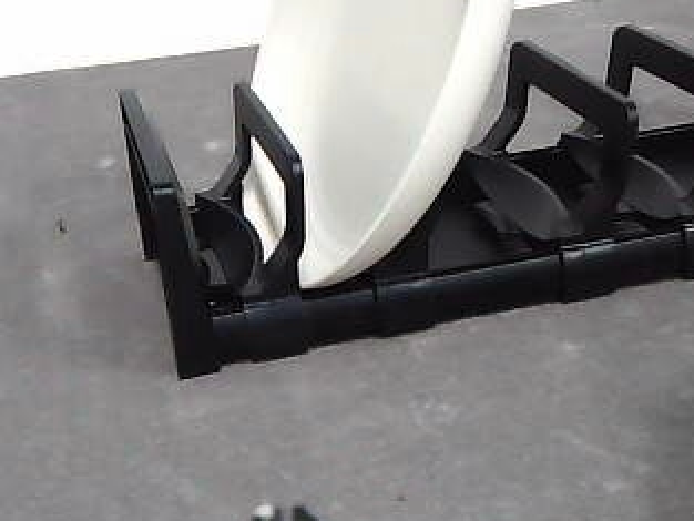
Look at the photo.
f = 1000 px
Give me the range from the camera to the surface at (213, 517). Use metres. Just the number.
0.310
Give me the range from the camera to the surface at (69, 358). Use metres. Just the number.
0.392
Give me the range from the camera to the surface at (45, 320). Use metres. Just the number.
0.419
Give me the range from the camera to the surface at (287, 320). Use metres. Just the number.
0.381
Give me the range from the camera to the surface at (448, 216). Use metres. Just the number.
0.481
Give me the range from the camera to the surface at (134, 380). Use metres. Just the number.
0.377
